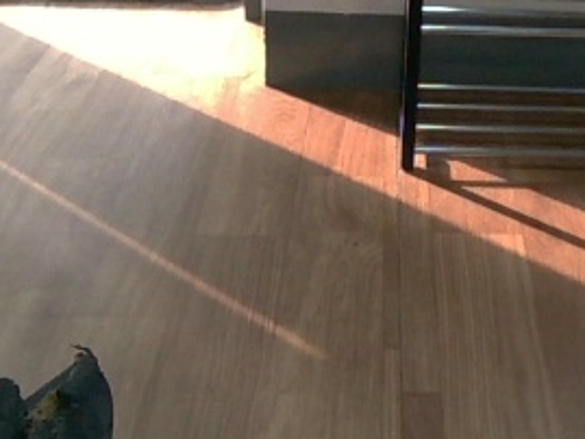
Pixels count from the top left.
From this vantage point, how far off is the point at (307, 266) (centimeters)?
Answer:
Its depth is about 90.1 cm.
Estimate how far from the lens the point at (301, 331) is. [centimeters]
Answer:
Somewhere near 82.1 cm.
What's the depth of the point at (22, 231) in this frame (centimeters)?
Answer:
About 97.4 cm.
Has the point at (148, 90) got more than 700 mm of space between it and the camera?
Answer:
Yep
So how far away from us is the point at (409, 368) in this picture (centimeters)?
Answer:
That's 77.9 cm.
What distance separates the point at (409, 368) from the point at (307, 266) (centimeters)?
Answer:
approx 17.4 cm
